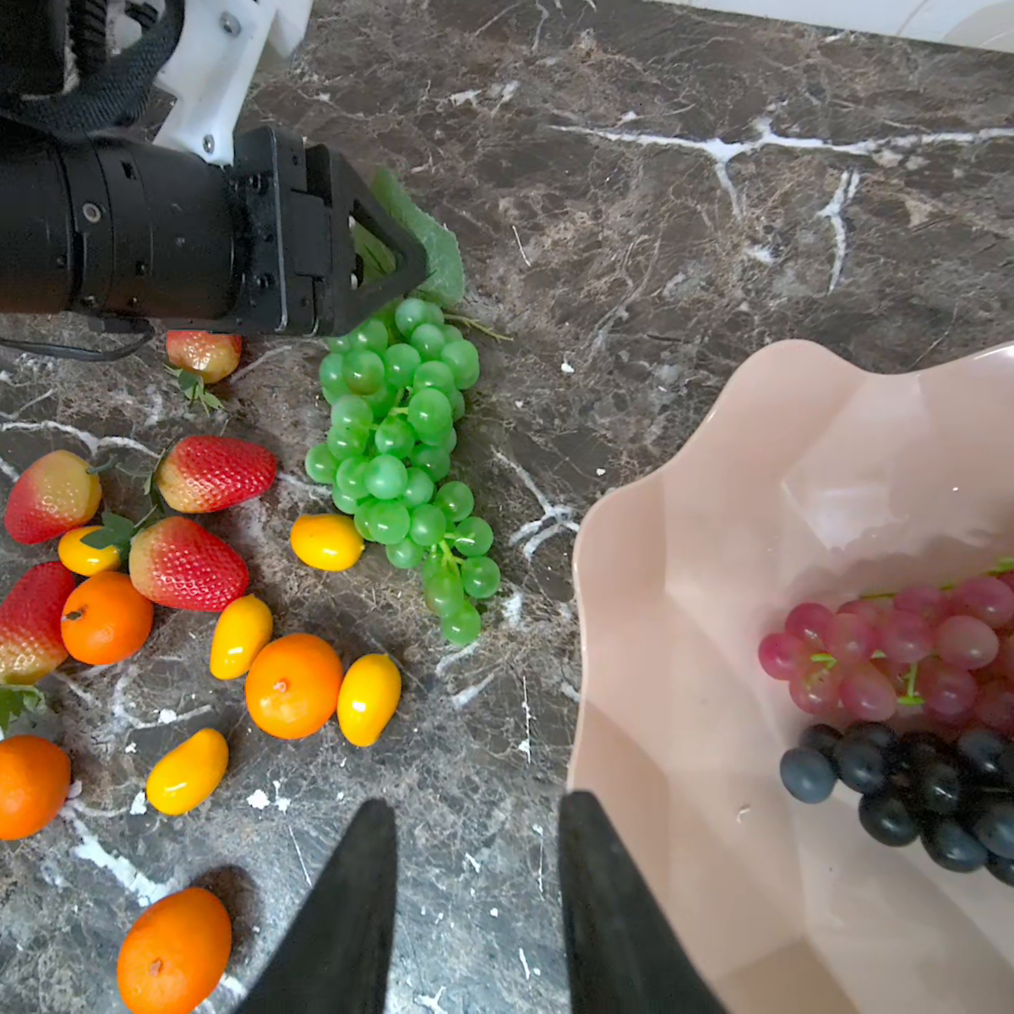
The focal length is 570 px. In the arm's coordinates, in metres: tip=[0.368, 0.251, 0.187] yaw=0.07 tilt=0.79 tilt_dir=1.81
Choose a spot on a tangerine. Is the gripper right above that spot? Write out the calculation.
Tangerine: at (296, 673)
Spot straight below the gripper: (539, 742)
Gap right in the picture ~ -0.105 m
Gap up in the picture ~ 0.027 m
Picture right, in the arm's axes = (cos(yaw), sin(yaw)) = (cos(0.07), sin(0.07)) = (0.998, 0.070)
Picture up, in the arm's axes = (-sin(yaw), cos(yaw)) = (-0.070, 0.998)
Move = gap right * picture right + gap up * picture up = -0.105 * (0.998, 0.070) + 0.027 * (-0.070, 0.998) = (-0.107, 0.020) m
Goal = tip + move = (0.368, 0.251) + (-0.107, 0.020) = (0.261, 0.271) m
Length of the move = sqrt((-0.107)**2 + 0.020**2) = 0.109 m
Lined up (within 0.02 m)? 0.109 >= 0.02, so no
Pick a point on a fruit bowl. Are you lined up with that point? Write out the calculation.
Fruit bowl: at (847, 480)
Spot straight below the gripper: (539, 742)
Gap right in the picture ~ 0.135 m
Gap up in the picture ~ 0.099 m
Picture right, in the arm's axes = (cos(yaw), sin(yaw)) = (cos(0.07), sin(0.07)) = (0.998, 0.070)
Picture up, in the arm's axes = (-sin(yaw), cos(yaw)) = (-0.070, 0.998)
Move = gap right * picture right + gap up * picture up = 0.135 * (0.998, 0.070) + 0.099 * (-0.070, 0.998) = (0.128, 0.108) m
Goal = tip + move = (0.368, 0.251) + (0.128, 0.108) = (0.496, 0.359) m
Length of the move = sqrt(0.128**2 + 0.108**2) = 0.167 m
Lined up (within 0.02 m)? 0.167 >= 0.02, so no
